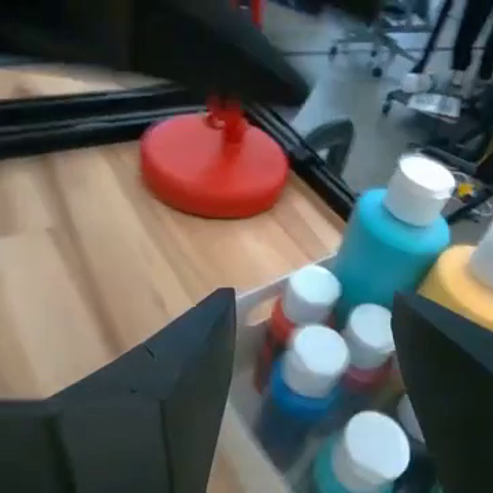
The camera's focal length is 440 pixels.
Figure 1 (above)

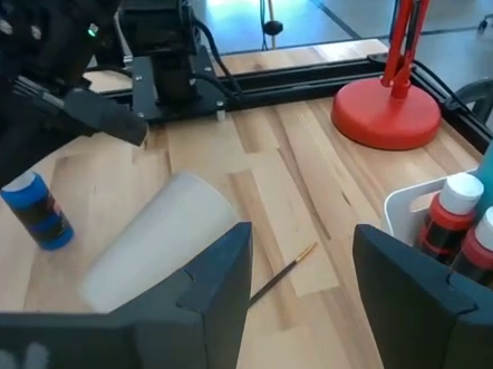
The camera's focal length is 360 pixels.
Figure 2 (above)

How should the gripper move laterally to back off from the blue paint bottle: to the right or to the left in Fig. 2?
Right
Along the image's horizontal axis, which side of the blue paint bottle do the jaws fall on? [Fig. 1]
Left
